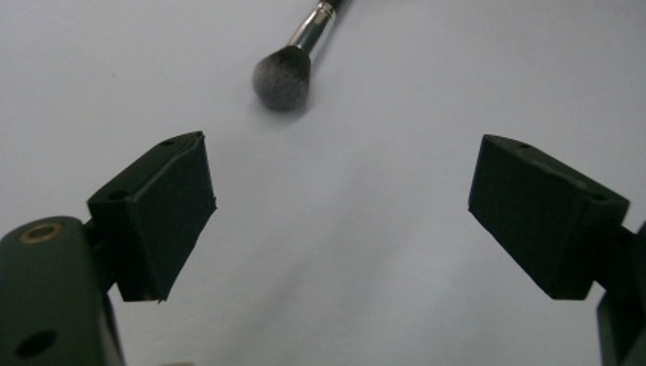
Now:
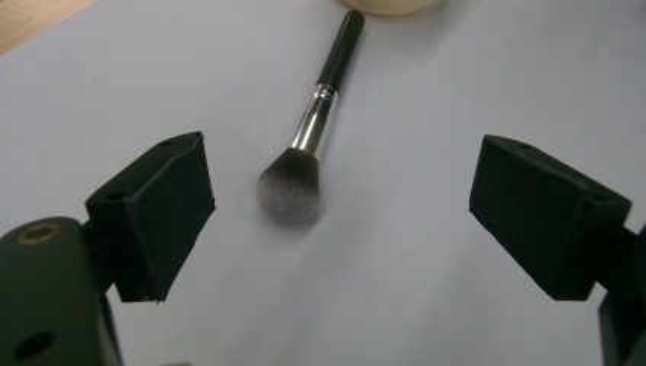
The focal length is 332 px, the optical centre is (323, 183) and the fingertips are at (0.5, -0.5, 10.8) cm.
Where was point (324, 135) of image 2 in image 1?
[318, 46]
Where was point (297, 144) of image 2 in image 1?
[295, 43]
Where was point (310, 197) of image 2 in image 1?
[299, 81]
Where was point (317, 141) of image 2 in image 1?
[312, 47]
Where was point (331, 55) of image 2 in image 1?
out of view
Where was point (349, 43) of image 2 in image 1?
out of view
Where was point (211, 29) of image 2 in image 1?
out of view
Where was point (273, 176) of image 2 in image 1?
[268, 59]
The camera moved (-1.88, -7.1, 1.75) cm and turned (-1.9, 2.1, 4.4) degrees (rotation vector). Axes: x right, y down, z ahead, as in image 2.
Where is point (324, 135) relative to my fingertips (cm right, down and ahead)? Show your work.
In image 1: (318, 46)
Lens distortion: small
With the camera's turn undone = (318, 46) rotated by (1.9, -2.1, -4.4) degrees = (295, 34)
Disparity in y = 34 - 135 = -101 px
Pixels from centre = 34 - 183 = -149 px
Depth = (focal length * move down - pixels from centre * move ahead) / disparity = (332 * (-7.1) - (-149) * 1.75) / (-101) = (-2357.2 - (-260.75)) / (-101) = -2096.45 / (-101) = 20.8 cm
Right of the camera = (x - centre x) * depth / focal length = (324 - 323) * 20.8 / 332 = 0.1 cm
Down from the camera = (y - centre y) * depth / focal length = (135 - 183) * 20.8 / 332 = -3.0 cm
From the fingertips = (right, down, depth) - fingertips = (0.1, -3.0, 20.8) - (0.5, -0.5, 10.8) = (-0.4, -2.5, 10.0) cm
If I closed now, would that point be between the fingertips? no
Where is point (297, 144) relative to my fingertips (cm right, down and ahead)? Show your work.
In image 1: (295, 43)
Lens distortion: small
With the camera's turn undone = (295, 43) rotated by (1.9, -2.1, -4.4) degrees = (271, 32)
Disparity in y = 32 - 144 = -112 px
Pixels from centre = 32 - 183 = -151 px
Depth = (focal length * move down - pixels from centre * move ahead) / disparity = (332 * (-7.1) - (-151) * 1.75) / (-112) = (-2357.2 - (-264.25)) / (-112) = -2092.95 / (-112) = 18.7 cm
Right of the camera = (x - centre x) * depth / focal length = (297 - 323) * 18.7 / 332 = -1.5 cm
Down from the camera = (y - centre y) * depth / focal length = (144 - 183) * 18.7 / 332 = -2.2 cm
From the fingertips = (right, down, depth) - fingertips = (-1.5, -2.2, 18.7) - (0.5, -0.5, 10.8) = (-2.0, -1.7, 7.9) cm
If I closed now, would that point be between the fingertips? no
